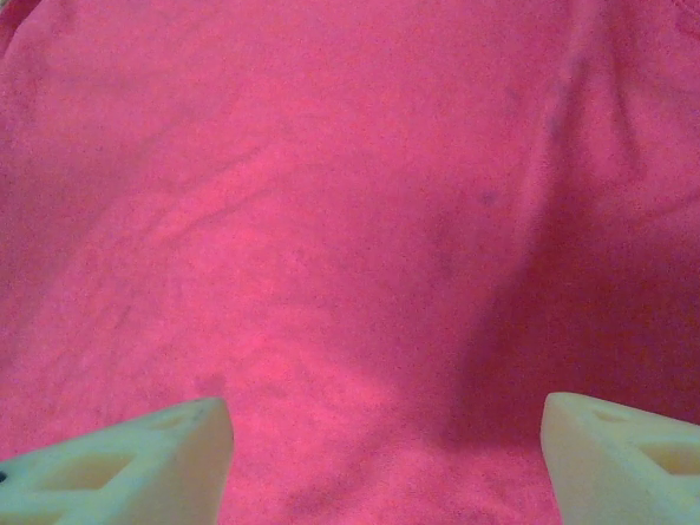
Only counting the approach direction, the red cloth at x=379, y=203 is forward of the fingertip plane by 12.3cm.
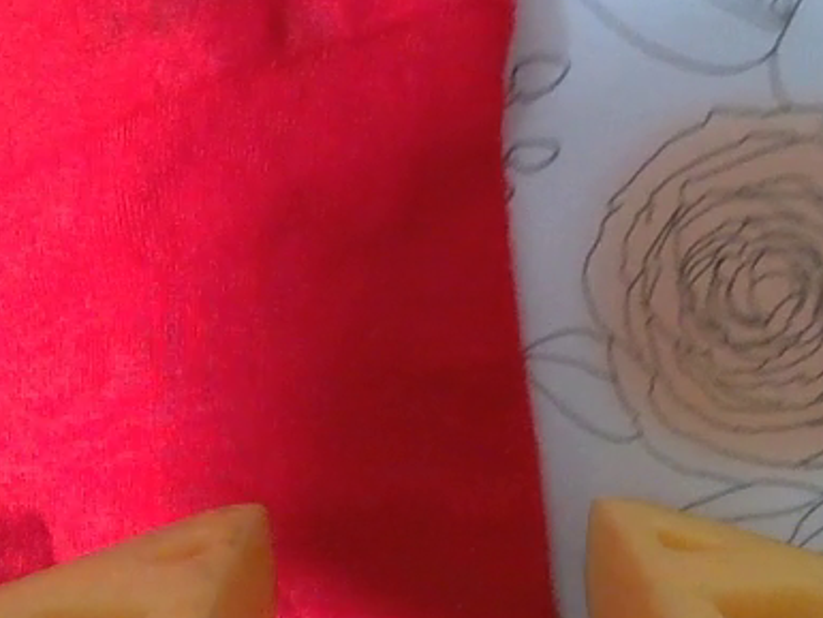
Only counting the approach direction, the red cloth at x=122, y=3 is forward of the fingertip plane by 3.2cm.
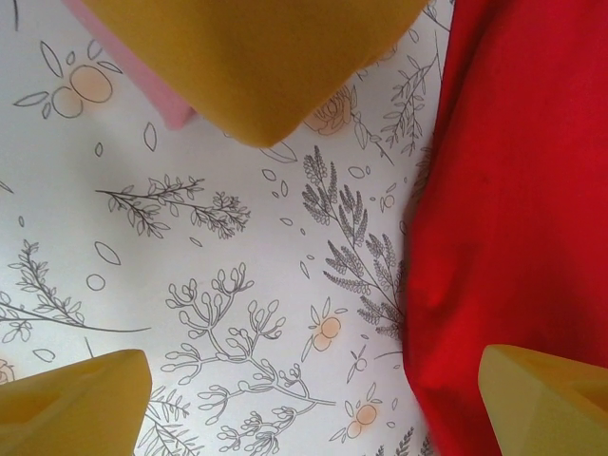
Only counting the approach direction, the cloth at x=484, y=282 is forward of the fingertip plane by 11.0cm.
